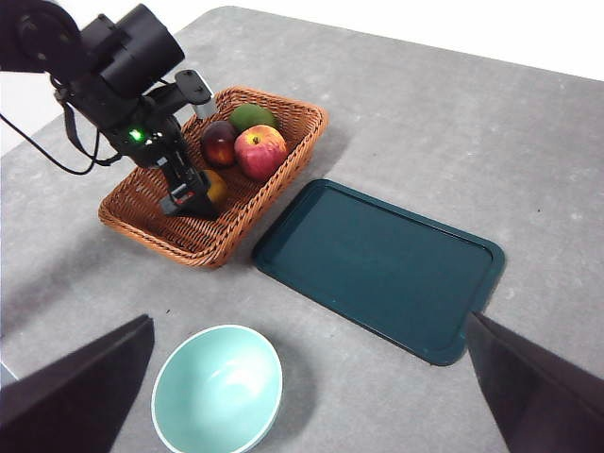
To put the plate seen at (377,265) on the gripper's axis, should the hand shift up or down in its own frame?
Down.

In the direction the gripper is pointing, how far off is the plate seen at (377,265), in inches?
13.5in.

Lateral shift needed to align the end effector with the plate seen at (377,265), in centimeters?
8.0cm right.

